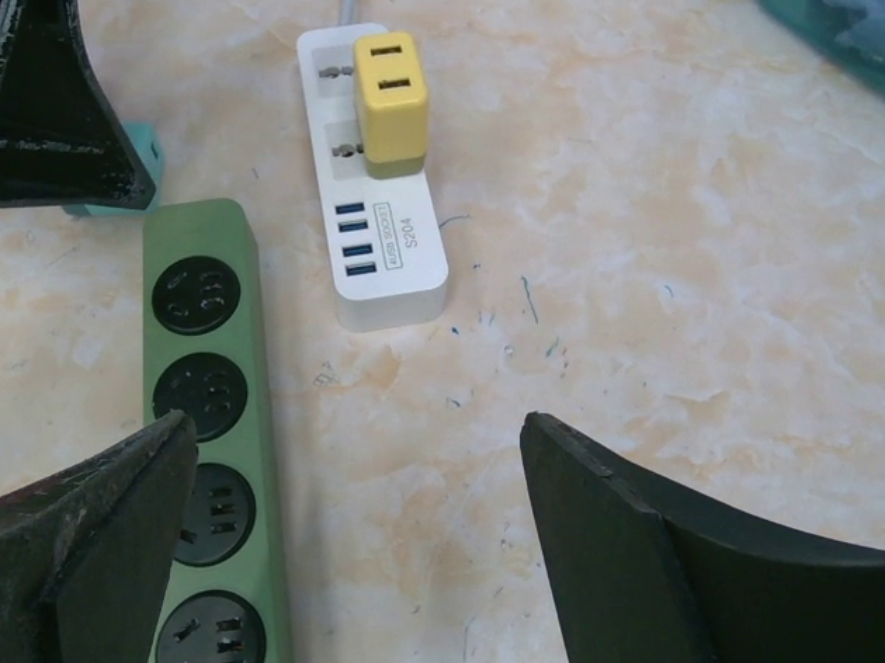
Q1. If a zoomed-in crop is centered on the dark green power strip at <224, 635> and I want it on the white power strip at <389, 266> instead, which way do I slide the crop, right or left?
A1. right

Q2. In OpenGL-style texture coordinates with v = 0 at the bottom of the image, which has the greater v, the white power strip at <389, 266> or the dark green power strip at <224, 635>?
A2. the white power strip

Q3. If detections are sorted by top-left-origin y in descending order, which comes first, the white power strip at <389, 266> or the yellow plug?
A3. the white power strip

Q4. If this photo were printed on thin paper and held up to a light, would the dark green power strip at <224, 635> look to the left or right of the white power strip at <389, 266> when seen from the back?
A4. right

